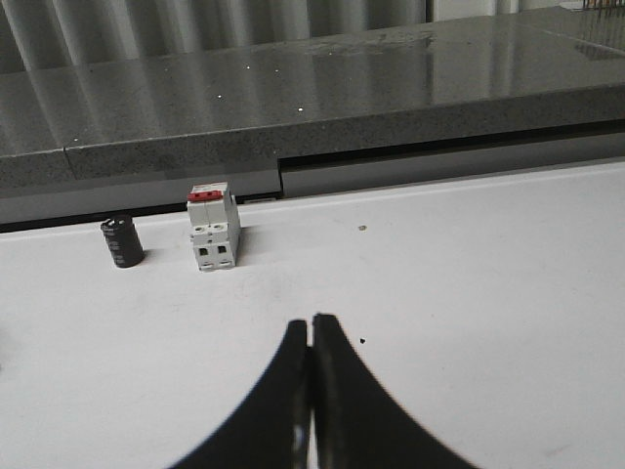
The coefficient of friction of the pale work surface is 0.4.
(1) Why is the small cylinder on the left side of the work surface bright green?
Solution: The small cylinder is not bright green; it is black.
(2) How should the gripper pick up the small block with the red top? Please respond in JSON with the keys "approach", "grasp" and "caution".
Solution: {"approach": "from above, with the fingers open", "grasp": "close gently on two opposite sides", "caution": "avoid knocking over the cylinder nearby"}
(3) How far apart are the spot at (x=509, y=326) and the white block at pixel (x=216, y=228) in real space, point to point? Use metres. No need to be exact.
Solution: 0.26
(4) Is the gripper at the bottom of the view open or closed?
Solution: The gripper appears to be closed.
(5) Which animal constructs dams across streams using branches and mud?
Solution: The beaver
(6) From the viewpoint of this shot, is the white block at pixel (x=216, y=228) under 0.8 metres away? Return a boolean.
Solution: true
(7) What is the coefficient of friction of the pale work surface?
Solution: The coefficient of friction of the pale work surface is 0.4.
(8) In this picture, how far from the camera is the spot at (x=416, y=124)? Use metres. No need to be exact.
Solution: 0.53
